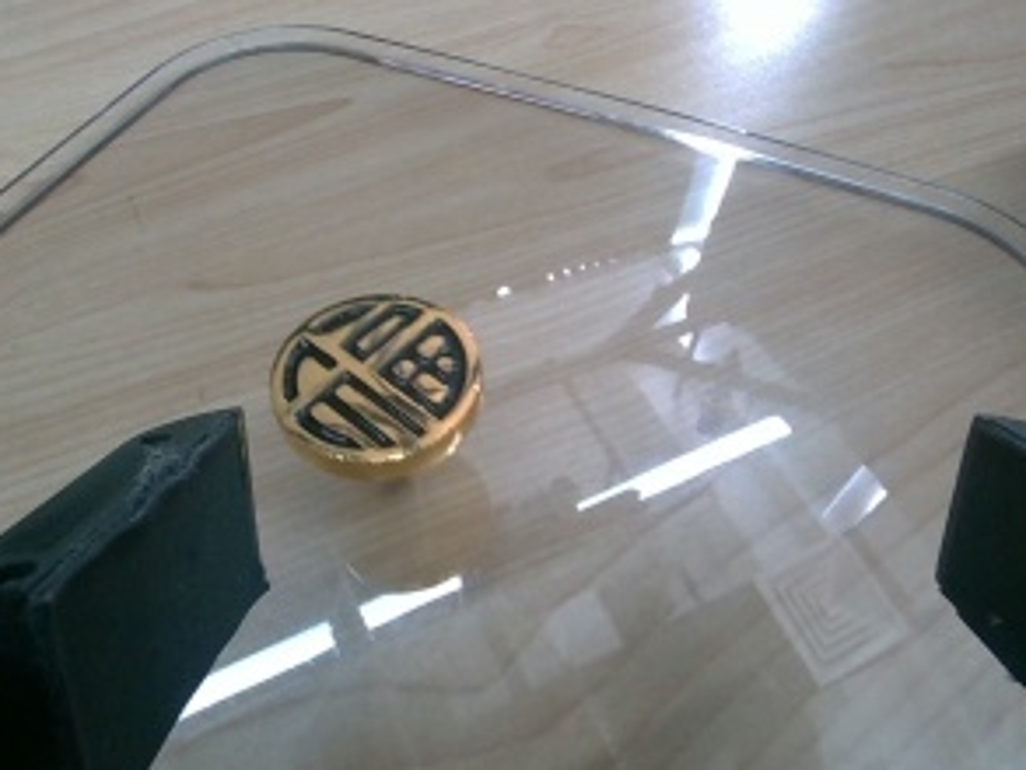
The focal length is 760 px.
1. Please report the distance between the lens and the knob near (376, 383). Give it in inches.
I'd estimate 4.7 inches.
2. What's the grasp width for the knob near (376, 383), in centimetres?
Approximately 3.3 centimetres.
